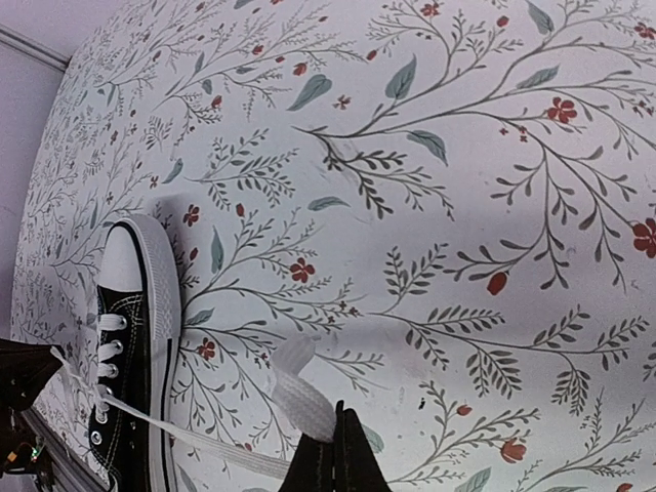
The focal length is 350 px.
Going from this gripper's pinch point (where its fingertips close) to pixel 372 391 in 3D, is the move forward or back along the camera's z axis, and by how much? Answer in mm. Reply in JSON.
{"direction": "forward", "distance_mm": 68}

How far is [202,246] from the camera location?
230mm

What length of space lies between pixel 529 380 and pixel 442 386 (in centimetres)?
4.1

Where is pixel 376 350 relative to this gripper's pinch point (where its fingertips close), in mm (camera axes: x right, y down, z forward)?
(22, 0, 71)

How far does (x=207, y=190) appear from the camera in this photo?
0.237 meters

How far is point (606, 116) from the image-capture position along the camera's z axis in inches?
5.06

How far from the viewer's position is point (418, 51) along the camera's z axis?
181mm

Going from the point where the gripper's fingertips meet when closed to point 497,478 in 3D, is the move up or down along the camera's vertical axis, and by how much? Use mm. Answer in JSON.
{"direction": "down", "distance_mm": 57}

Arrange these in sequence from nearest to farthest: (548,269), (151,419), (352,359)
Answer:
1. (548,269)
2. (352,359)
3. (151,419)

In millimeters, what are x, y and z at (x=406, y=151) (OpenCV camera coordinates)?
(40, -48, 175)

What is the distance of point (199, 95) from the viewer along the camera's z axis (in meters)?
0.266

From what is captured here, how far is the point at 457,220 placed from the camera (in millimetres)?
158

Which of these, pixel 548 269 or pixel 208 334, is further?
pixel 208 334

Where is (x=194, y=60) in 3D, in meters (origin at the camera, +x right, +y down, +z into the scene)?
(-0.129, -0.174, 0.284)

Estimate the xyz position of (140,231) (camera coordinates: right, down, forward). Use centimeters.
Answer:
(-12.7, -0.9, 21.2)

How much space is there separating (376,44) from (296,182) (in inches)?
4.05

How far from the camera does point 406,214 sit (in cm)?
17.0

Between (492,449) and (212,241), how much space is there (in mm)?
205

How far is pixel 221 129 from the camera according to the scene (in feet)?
0.796

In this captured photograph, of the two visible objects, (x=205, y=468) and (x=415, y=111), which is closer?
(x=415, y=111)

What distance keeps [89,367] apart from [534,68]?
44.2 centimetres

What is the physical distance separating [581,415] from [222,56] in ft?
1.141

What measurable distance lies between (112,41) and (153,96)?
279 mm

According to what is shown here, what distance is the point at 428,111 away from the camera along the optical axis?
0.173 m

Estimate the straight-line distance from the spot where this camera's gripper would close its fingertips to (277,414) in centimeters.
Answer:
10.4

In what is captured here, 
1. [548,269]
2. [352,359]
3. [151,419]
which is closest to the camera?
[548,269]

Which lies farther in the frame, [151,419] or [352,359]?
[151,419]
